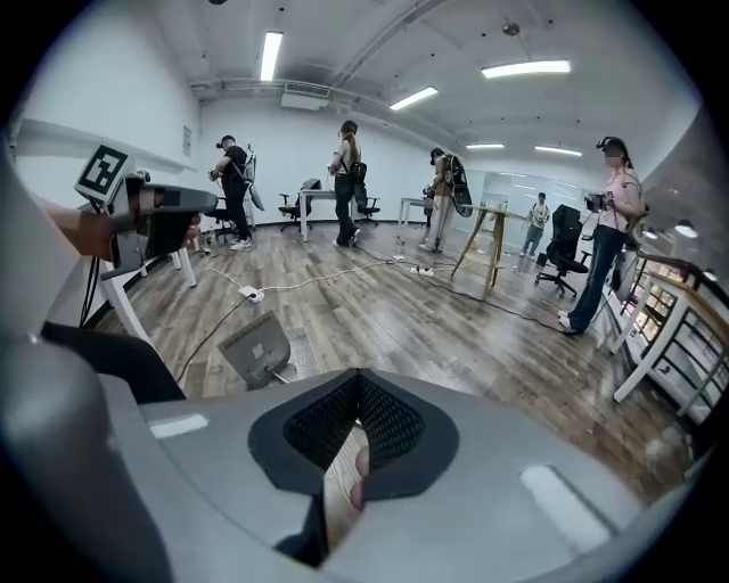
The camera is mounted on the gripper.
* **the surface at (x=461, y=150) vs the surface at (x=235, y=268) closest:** surface at (x=235, y=268)
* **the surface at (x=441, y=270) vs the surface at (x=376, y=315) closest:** surface at (x=376, y=315)
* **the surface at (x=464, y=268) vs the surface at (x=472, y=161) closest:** surface at (x=464, y=268)
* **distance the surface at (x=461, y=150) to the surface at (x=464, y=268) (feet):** 18
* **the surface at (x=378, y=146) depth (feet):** 12
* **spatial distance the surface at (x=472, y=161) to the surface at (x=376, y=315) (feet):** 22
